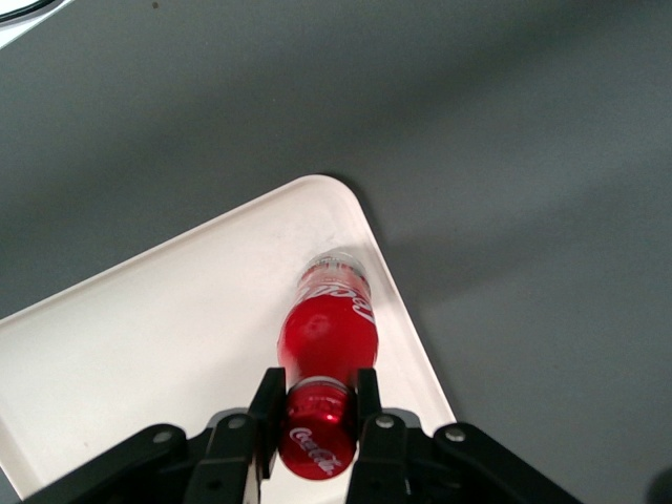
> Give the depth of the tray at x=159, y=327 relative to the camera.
0.323 metres
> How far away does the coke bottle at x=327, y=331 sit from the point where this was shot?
0.187 metres
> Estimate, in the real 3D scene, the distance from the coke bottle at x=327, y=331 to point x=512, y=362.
0.204 metres
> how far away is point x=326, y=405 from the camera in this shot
0.134 metres
